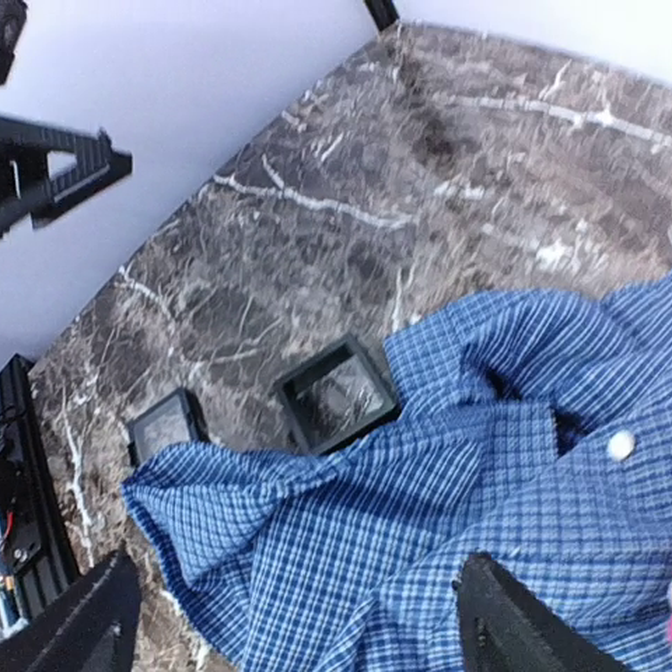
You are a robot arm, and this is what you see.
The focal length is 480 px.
The distance from the fingertips to the cloth at 307,563 is 12 centimeters.
